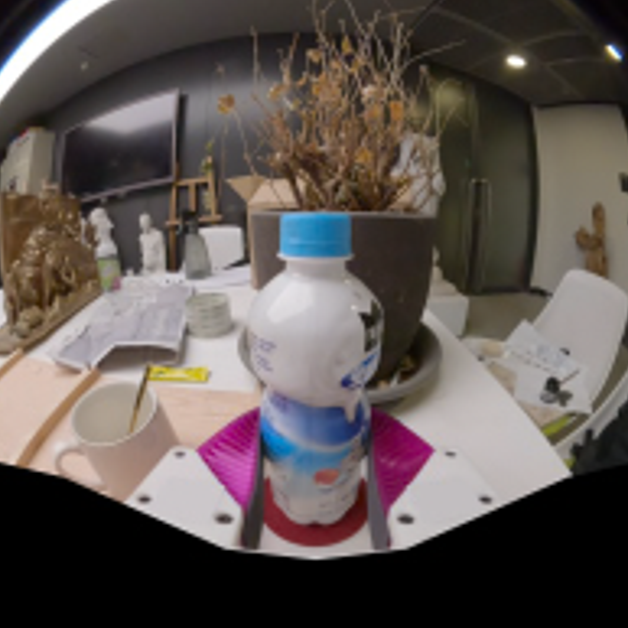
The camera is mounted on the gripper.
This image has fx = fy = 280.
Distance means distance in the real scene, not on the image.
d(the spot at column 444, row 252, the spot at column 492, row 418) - 299.4 centimetres
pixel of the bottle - column 310, row 356
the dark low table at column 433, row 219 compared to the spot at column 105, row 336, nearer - no dark low table in view
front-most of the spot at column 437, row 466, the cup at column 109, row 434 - the spot at column 437, row 466
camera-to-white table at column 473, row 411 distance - 27.8 centimetres
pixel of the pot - column 392, row 281
